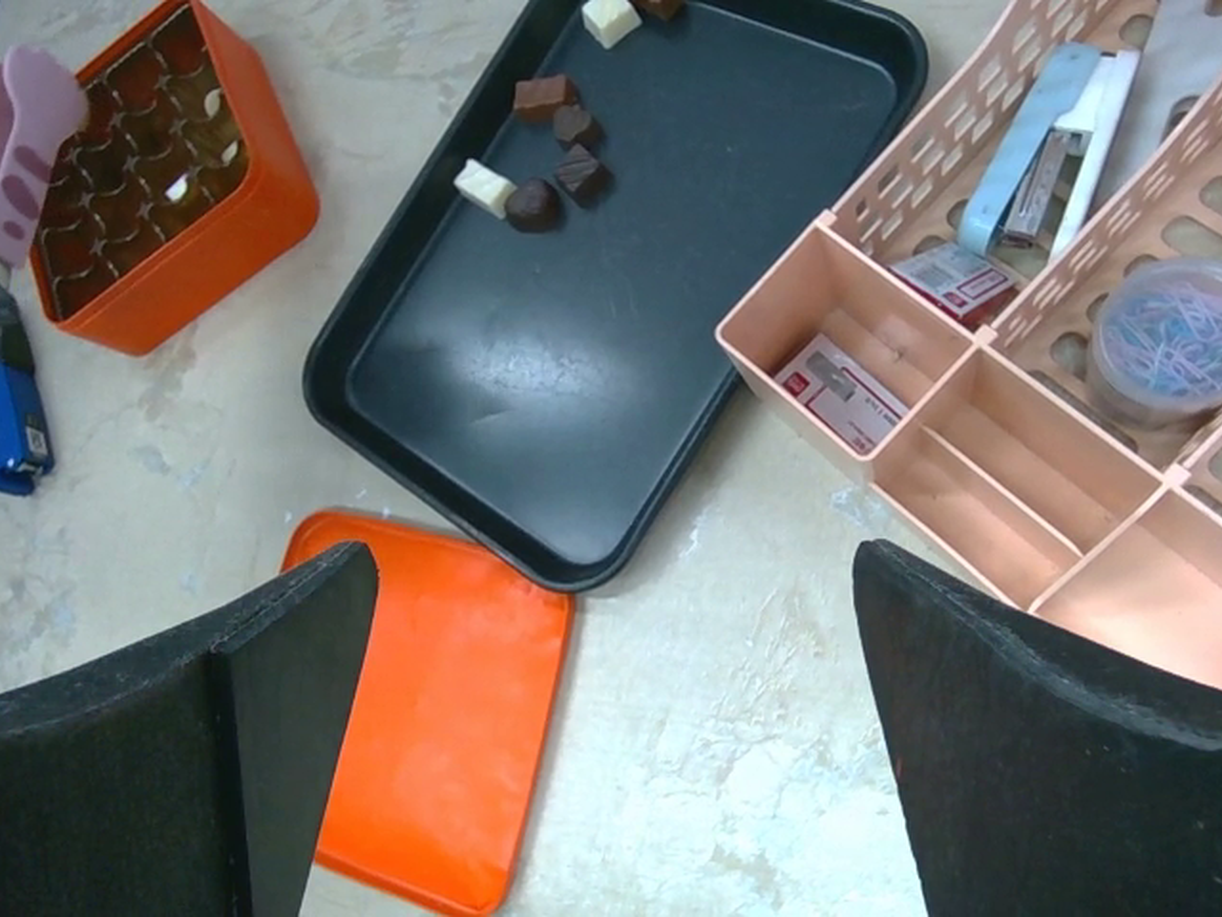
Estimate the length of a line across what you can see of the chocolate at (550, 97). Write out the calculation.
Actual size: about 3.8 cm
Endpoints: (514, 105), (576, 93)
Size in the image = sqrt((576 - 514)^2 + (105 - 93)^2) = 63 px
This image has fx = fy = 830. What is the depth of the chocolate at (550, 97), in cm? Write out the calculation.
Depth = focal length * actual size / size in the image = 830 * 3.8 / 63 = 50.1 cm
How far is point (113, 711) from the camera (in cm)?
7.5
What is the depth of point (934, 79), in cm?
42.7
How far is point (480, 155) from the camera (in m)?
0.510
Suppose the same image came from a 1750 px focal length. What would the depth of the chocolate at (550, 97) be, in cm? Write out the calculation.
Depth = focal length * actual size / size in the image = 1750 * 3.8 / 63 = 105.6 cm
